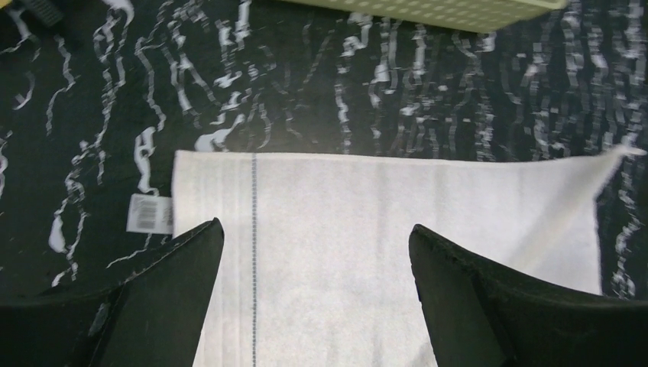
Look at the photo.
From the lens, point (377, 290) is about 34.4 centimetres away.
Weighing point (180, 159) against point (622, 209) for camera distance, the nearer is point (180, 159).
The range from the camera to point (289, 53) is 30.6 centimetres.
